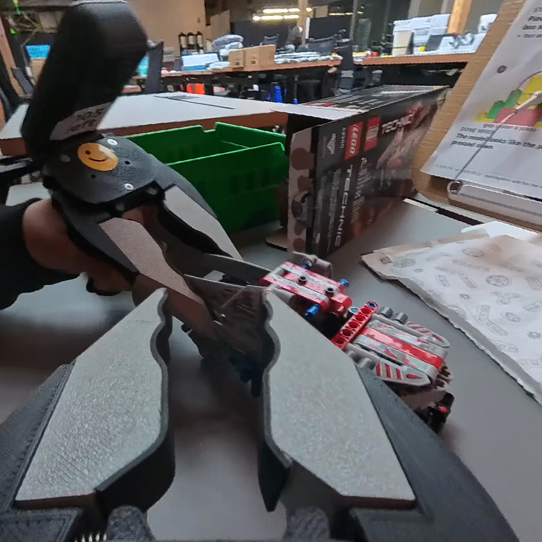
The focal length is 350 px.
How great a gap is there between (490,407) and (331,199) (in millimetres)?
229

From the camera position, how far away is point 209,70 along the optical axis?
388.0 cm

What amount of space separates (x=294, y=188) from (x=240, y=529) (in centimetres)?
28.5

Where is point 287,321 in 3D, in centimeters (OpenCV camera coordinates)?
(0.4, 1.7, 11.4)

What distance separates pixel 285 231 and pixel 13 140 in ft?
2.004

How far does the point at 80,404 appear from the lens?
0.071m

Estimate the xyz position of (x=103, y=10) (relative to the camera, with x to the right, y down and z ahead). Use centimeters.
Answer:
(-8.1, -12.0, 17.8)

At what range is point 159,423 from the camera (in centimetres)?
6.9

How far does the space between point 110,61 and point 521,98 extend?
0.373 meters

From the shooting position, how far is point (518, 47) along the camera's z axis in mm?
409

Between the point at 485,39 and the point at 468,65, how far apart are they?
23 mm

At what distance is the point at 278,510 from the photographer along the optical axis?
16.8 cm

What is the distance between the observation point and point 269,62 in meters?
3.231

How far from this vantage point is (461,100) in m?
0.434

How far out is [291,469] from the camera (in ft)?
0.211

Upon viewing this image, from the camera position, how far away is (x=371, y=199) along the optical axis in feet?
1.568

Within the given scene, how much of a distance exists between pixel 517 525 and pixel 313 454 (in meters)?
0.176

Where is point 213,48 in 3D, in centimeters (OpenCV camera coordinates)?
(-85.6, -287.5, 517.7)

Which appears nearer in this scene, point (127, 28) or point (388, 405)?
point (388, 405)
